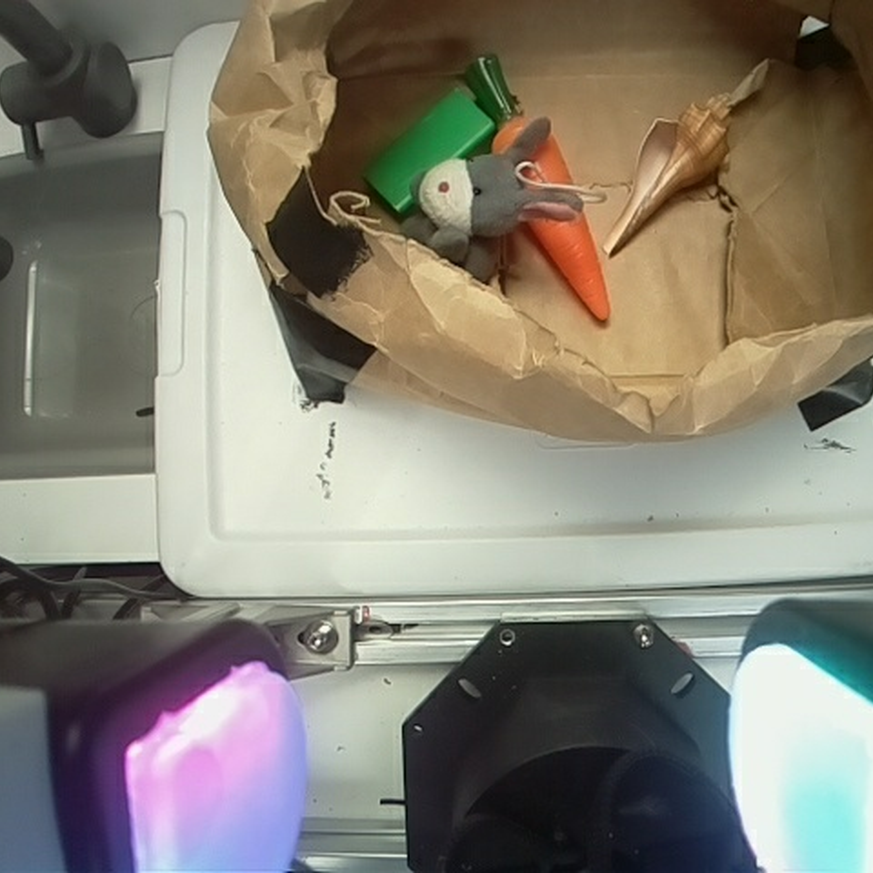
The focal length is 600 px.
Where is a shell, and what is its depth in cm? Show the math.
Location: (677, 164)
Edges: (642, 143), (681, 191)
Size in pixels = √((681 − 642)² + (191 − 143)²) = 62 px
True size ≈ 2.9 cm
Depth = focal length × true size / size in pixels = 600 × 2.9 / 62 = 28.1 cm
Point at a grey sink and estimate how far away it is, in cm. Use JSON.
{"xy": [33, 348], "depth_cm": 36.5}
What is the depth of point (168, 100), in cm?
30.9
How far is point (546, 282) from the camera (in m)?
0.283
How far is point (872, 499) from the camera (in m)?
0.278
